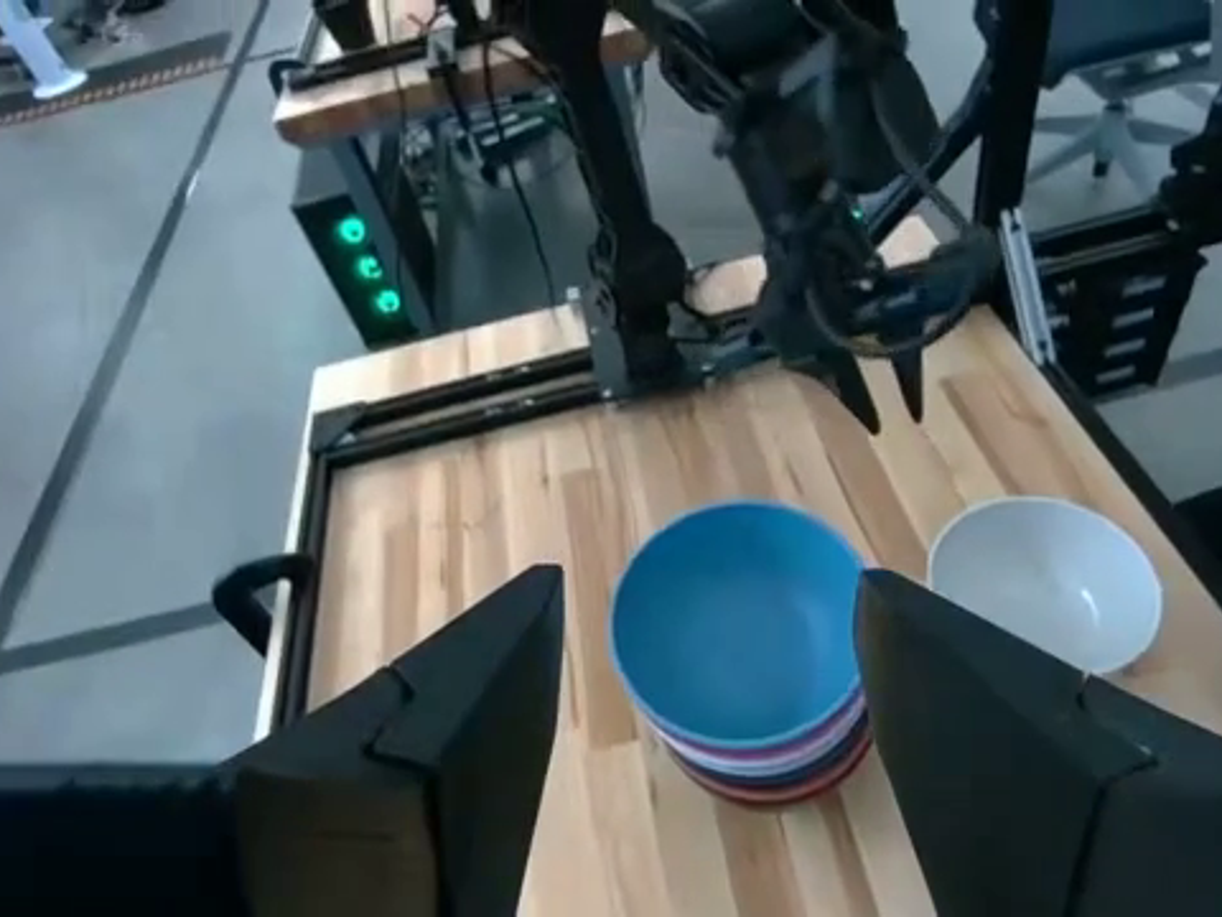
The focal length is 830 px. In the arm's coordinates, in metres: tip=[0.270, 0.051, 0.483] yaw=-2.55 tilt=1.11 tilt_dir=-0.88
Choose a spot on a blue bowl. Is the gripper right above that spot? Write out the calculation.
Blue bowl: at (731, 615)
Spot straight below the gripper: below the picture
Error right in the picture ≈ -0.030 m
Error up in the picture ≈ 0.230 m
Picture right, in the arm's axes = (cos(yaw), sin(yaw)) = (cos(-2.55), sin(-2.55)) = (-0.830, -0.558)
Picture up, in the arm's axes = (-sin(yaw), cos(yaw)) = (0.558, -0.830)
Move = error right × picture right + error up × picture up = -0.030 × (-0.830, -0.558) + 0.230 × (0.558, -0.830) = (0.153, -0.174) m
Target = tip + move = (0.270, 0.051) + (0.153, -0.174) = (0.423, -0.123) m
Length of the move = √(0.153² + (-0.174)²) = 0.232 m
Lined up (within 0.02 m)? 0.232 ≥ 0.02, so no
